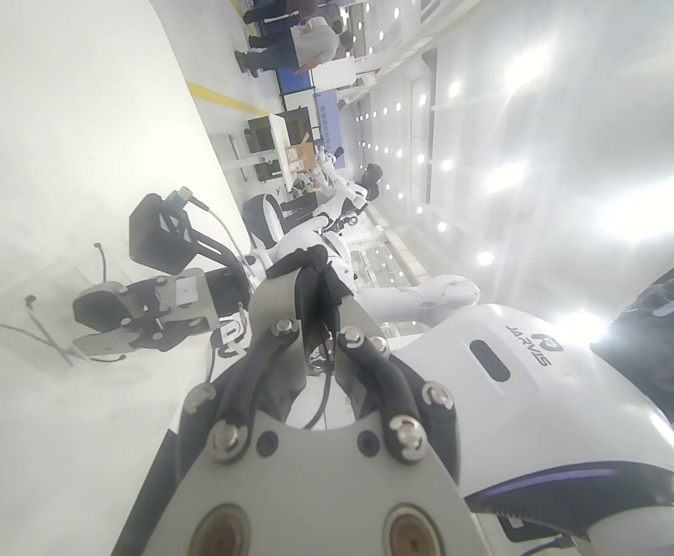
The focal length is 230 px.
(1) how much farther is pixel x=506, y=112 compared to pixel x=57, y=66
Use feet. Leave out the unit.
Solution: 9.7
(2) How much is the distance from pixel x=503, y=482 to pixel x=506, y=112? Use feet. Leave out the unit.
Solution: 14.7
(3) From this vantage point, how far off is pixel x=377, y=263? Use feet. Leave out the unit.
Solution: 17.4
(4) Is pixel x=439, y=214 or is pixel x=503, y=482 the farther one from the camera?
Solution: pixel x=439, y=214
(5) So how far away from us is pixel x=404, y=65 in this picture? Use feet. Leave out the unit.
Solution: 16.2
